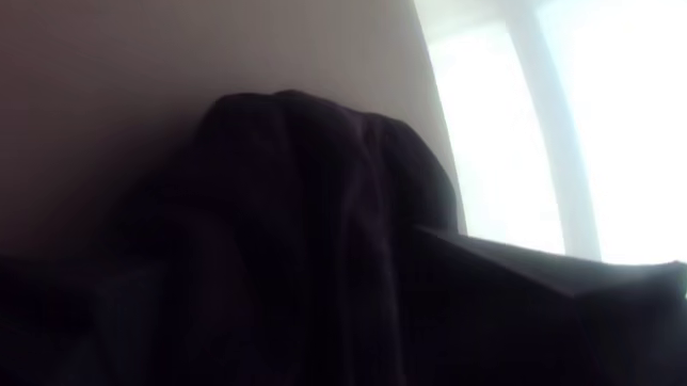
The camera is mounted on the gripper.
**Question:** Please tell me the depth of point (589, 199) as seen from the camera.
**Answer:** approx. 431 mm

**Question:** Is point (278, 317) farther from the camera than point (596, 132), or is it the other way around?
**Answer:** point (596, 132)

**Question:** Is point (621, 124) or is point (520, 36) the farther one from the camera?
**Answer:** point (520, 36)

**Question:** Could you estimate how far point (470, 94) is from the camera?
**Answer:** approx. 524 mm

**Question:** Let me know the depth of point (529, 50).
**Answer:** approx. 476 mm

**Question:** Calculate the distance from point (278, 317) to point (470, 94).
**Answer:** approx. 539 mm

